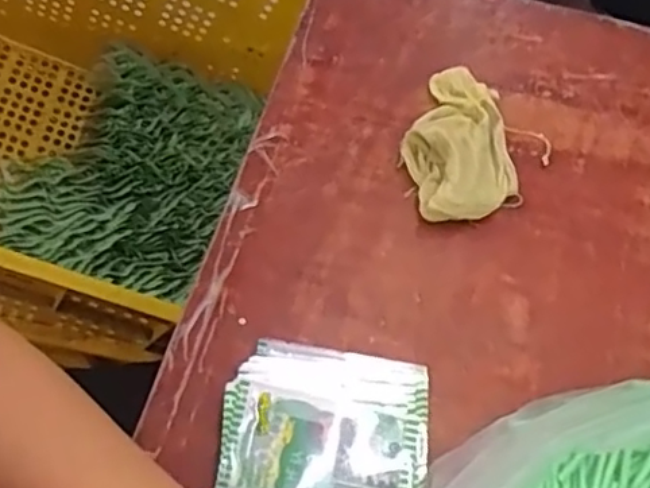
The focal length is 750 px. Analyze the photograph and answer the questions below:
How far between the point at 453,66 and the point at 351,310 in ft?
0.647

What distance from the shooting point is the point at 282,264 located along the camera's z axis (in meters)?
0.470

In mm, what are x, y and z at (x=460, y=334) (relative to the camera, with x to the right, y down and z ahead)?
(80, 54, 465)

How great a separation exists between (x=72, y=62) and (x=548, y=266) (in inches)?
26.04

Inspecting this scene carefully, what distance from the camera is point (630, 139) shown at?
0.531 m

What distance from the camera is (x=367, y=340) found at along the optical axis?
1.520ft

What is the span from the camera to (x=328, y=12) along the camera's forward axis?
556mm

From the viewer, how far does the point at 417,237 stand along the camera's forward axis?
1.602 feet

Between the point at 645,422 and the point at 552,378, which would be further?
the point at 552,378

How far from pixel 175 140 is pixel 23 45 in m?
0.240

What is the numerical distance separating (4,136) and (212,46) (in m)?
0.273

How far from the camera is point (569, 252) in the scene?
1.620 ft

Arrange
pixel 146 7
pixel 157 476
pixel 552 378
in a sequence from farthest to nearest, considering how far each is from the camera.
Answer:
pixel 146 7, pixel 552 378, pixel 157 476

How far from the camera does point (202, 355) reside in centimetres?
44.8

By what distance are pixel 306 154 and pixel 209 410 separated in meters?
0.182

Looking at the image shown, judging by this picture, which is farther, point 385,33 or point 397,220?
point 385,33

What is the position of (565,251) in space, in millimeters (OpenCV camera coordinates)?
(150, 4, 494)

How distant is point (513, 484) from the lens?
38.5 centimetres

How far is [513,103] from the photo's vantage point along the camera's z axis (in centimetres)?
53.7

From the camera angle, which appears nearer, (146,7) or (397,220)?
(397,220)

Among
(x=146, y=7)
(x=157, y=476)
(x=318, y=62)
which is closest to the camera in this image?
(x=157, y=476)

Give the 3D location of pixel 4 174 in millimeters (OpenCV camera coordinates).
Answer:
(-369, -80, 825)

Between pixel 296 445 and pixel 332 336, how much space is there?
76mm
